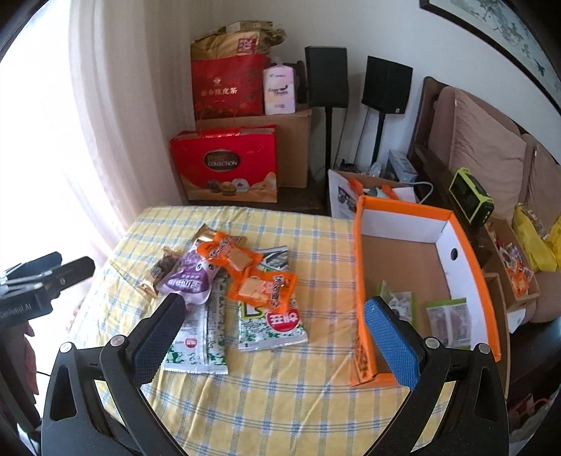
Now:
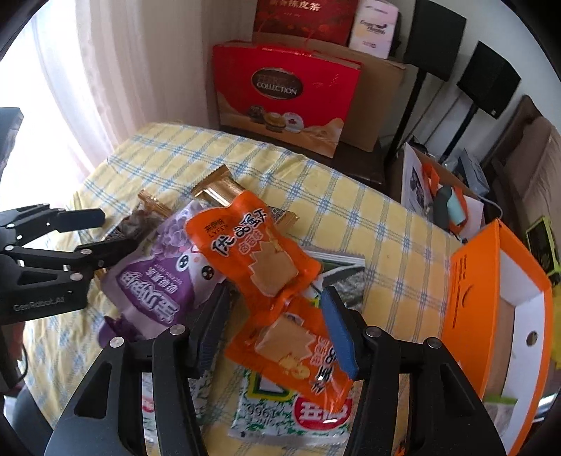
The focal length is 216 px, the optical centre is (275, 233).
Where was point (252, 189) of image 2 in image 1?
[222, 231]
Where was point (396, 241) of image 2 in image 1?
[308, 235]
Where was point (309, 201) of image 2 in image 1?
[253, 230]
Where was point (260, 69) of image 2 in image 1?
[207, 152]
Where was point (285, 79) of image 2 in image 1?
[226, 155]
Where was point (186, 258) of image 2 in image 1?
[200, 264]
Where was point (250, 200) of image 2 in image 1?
[222, 235]
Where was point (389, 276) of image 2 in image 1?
[307, 252]
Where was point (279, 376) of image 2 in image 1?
[253, 303]
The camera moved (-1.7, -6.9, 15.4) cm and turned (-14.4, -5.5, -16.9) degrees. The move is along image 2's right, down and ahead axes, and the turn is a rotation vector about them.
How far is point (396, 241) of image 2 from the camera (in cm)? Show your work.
Match in image 1: (308, 235)
Lens distortion: too large to triangulate
Depth: about 17.5 cm
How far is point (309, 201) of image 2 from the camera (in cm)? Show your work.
Match in image 1: (253, 230)
Lens distortion: small
Without the rotation = (253, 230) rotated by (14.4, 5.5, 16.9) degrees = (283, 172)
Shift in y = 172 - 201 = -29 px
Pixels from centre = 172 - 233 = -61 px
Depth = (focal length * move down - pixels from centre * move ahead) / shift = (216 * (-6.9) - (-61) * 15.4) / (-29) = (-1490.4 - (-939.4)) / (-29) = -551 / (-29) = 19.0 cm
